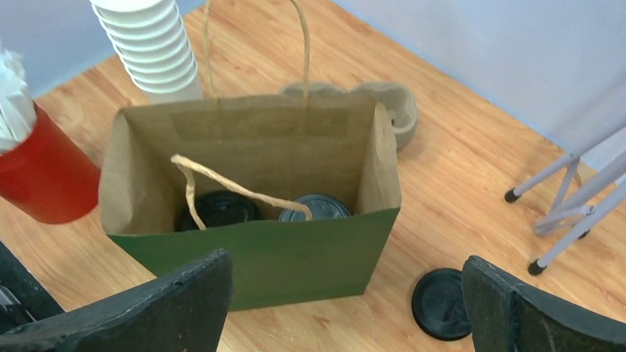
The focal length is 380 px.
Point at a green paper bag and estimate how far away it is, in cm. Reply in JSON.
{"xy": [293, 151], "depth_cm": 38.5}
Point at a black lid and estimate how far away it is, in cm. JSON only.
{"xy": [224, 207], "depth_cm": 41.9}
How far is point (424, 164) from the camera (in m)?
0.64
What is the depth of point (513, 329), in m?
0.10
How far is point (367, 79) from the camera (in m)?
0.71
